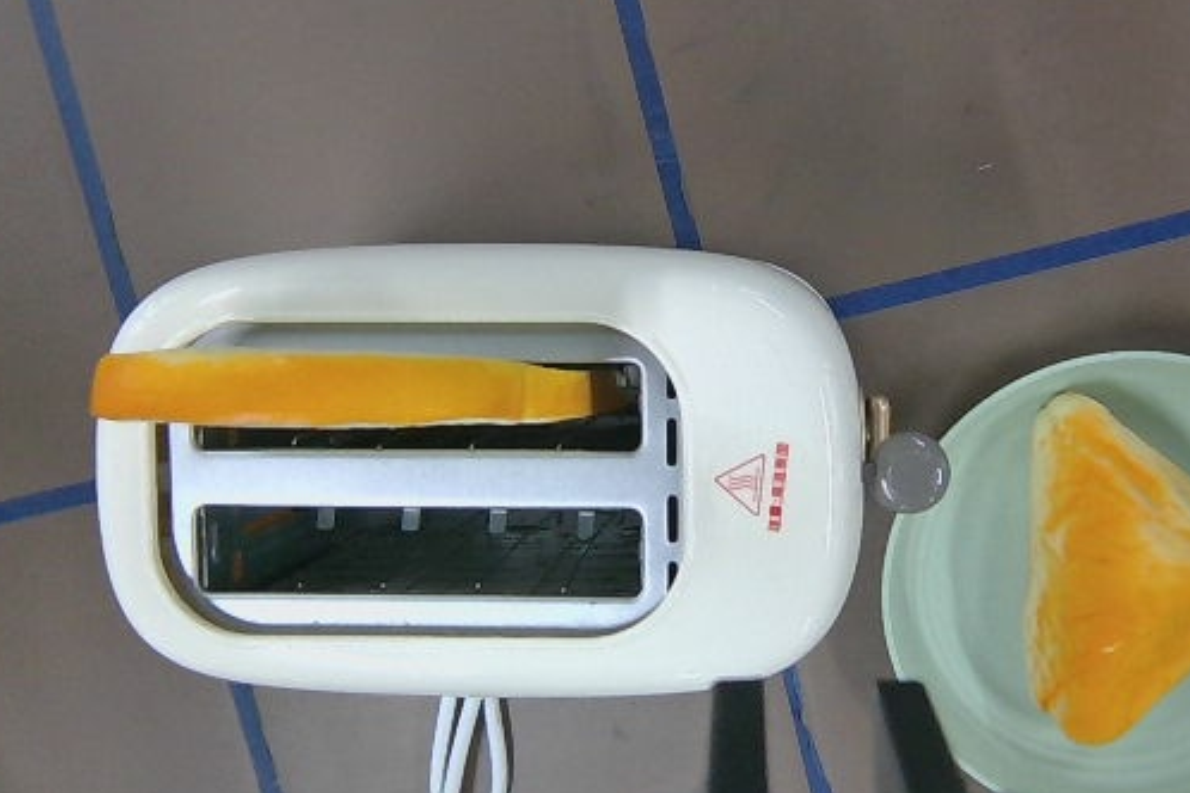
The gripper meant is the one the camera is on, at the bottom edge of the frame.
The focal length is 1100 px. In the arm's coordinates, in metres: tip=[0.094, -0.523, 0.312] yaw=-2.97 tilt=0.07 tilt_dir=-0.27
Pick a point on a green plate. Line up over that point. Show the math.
Green plate: pixel (971, 612)
Going straight down, the gripper lands at: (817, 526)
Offset right in the image: about 0.066 m
Offset up in the image: about -0.076 m
Image right, in the arm's axes = (cos(yaw), sin(yaw)) = (cos(-2.97), sin(-2.97)) = (-0.985, -0.171)
Image up, in the arm's axes = (-sin(yaw), cos(yaw)) = (0.171, -0.985)
Move = offset right * image right + offset up * image up = 0.066 * (-0.985, -0.171) + (-0.076) * (0.171, -0.985) = (-0.078, 0.064) m
Goal = tip + move = (0.094, -0.523) + (-0.078, 0.064) = (0.016, -0.459) m
Distance to move = sqrt((-0.078)^2 + 0.064^2) = 0.101 m
Lined up already (within 0.02 m)? 0.101 >= 0.02, so no
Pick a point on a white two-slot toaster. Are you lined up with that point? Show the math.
White two-slot toaster: pixel (753, 352)
Going straight down, the gripper lands at: (817, 526)
Offset right in the image: about -0.017 m
Offset up in the image: about 0.050 m
Image right, in the arm's axes = (cos(yaw), sin(yaw)) = (cos(-2.97), sin(-2.97)) = (-0.985, -0.171)
Image up, in the arm's axes = (-sin(yaw), cos(yaw)) = (0.171, -0.985)
Move = offset right * image right + offset up * image up = -0.017 * (-0.985, -0.171) + 0.050 * (0.171, -0.985) = (0.025, -0.046) m
Goal = tip + move = (0.094, -0.523) + (0.025, -0.046) = (0.119, -0.569) m
Distance to move = sqrt(0.025^2 + (-0.046)^2) = 0.052 m
Lined up (within 0.02 m)? 0.052 >= 0.02, so no
